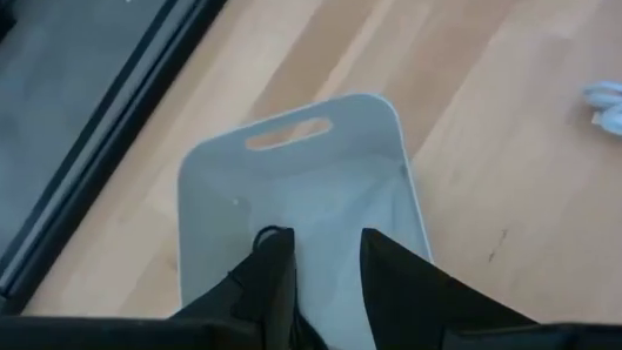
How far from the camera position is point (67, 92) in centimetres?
203.6

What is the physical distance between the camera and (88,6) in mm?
2215

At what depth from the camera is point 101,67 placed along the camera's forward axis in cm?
200.2

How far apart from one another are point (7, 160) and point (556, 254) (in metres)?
2.579

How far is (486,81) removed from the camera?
0.278 m

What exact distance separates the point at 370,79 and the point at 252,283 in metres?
0.264

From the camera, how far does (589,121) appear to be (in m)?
0.249

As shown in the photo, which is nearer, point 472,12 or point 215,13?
point 472,12

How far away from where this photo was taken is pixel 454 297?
0.067 meters

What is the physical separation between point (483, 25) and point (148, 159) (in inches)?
12.23

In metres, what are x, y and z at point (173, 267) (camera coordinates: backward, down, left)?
(-0.318, 0.079, 0.118)

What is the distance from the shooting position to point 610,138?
0.795 ft

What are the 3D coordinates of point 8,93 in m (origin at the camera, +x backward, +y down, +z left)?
(-2.221, -0.501, 1.852)

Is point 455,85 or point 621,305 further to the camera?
point 455,85

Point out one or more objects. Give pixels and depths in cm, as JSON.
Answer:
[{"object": "grey tray", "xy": [299, 192], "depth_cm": 29.6}]

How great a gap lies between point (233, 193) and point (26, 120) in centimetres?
241.0

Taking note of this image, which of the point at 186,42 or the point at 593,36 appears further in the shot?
the point at 186,42

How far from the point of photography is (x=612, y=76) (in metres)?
0.253
